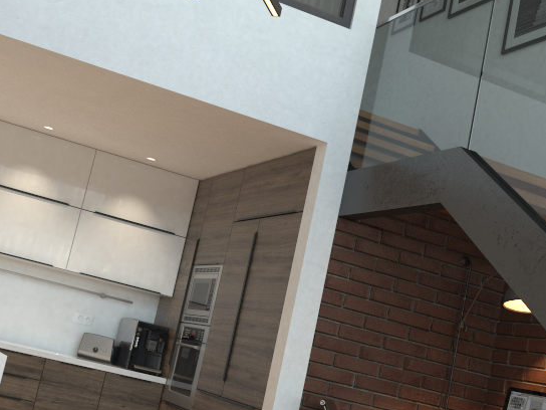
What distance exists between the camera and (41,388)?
6120 millimetres

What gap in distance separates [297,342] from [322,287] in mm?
339

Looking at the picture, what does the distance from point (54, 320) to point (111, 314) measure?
1.50ft

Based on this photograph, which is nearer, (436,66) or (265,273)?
(436,66)

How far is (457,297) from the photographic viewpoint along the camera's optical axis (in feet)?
17.9

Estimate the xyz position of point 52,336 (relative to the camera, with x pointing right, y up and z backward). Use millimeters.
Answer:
(-1694, -1010, -6753)

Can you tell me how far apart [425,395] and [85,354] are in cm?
268

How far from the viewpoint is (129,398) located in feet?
20.9

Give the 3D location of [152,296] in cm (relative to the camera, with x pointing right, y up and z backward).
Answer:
(-97, -74, -712)

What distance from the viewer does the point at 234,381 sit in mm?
5426

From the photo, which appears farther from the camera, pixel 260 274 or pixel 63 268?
pixel 63 268

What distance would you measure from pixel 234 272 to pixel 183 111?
1.28 m

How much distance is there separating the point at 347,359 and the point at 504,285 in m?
1.17

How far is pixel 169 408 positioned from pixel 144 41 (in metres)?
2.79

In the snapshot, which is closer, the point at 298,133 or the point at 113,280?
the point at 298,133

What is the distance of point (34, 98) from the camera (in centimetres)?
557

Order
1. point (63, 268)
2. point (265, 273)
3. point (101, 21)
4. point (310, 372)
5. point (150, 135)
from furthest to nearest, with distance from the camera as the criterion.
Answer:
point (63, 268), point (150, 135), point (265, 273), point (310, 372), point (101, 21)

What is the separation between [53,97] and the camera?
5444 mm

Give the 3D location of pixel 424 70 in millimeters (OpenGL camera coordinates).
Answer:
(800, 714, -4820)

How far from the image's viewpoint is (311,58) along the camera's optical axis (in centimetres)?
516

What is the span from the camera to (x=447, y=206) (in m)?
4.22

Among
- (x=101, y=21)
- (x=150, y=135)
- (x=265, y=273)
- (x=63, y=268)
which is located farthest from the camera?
(x=63, y=268)

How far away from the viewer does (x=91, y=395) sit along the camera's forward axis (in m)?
6.27
